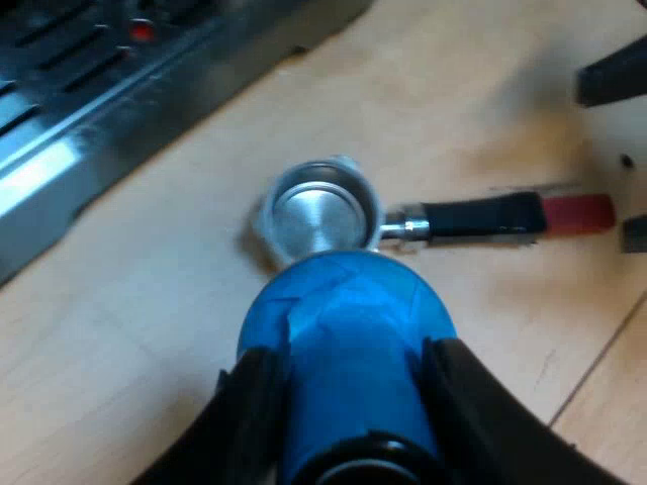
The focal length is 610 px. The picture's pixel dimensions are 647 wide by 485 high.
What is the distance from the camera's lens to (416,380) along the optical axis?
10.6 cm

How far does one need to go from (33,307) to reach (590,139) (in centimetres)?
35.5

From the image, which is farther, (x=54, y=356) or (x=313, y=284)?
(x=54, y=356)

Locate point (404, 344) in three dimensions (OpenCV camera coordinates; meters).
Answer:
(0.014, 0.016, 0.114)

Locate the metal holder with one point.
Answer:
(318, 208)

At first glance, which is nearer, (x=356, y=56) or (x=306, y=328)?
(x=306, y=328)

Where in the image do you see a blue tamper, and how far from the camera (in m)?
(344,324), 0.113 m

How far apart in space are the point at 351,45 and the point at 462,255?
0.15m

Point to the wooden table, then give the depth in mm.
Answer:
[152, 333], 305 mm

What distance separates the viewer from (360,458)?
8.1 cm

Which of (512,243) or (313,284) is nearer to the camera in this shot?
(313,284)

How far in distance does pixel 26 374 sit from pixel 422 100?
10.84 inches

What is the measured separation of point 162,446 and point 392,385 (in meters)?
0.22

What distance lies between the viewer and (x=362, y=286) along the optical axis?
123 mm

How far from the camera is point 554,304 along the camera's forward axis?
365 millimetres

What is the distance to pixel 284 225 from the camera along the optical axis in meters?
0.31

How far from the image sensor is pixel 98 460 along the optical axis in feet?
0.92

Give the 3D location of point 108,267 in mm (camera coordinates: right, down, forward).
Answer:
(-112, 5, 311)

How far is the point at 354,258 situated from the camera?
131 millimetres

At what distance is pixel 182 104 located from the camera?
0.986 feet
